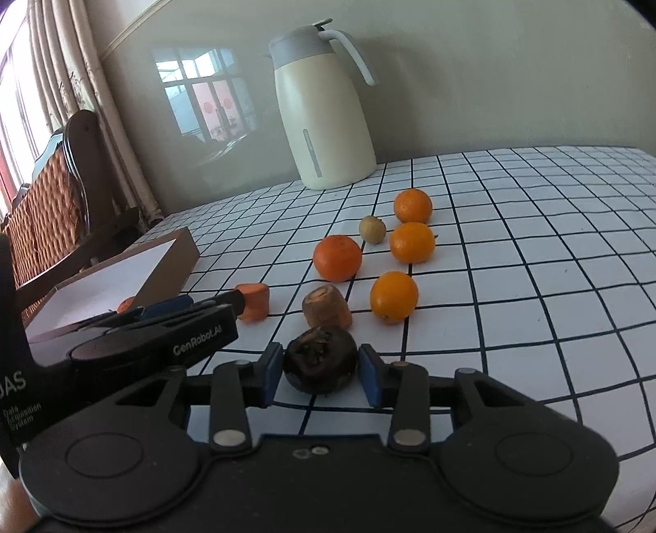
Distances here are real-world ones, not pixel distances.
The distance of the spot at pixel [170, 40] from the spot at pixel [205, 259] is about 58.0 centimeters.
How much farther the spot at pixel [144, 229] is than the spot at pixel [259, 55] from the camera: 27.4 centimeters.
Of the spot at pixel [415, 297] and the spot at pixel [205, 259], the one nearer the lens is the spot at pixel [415, 297].
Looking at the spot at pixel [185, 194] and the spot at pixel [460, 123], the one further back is the spot at pixel [185, 194].
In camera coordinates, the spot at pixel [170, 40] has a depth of 48.8 centimeters.
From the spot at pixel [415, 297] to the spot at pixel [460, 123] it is 45.5 centimeters.
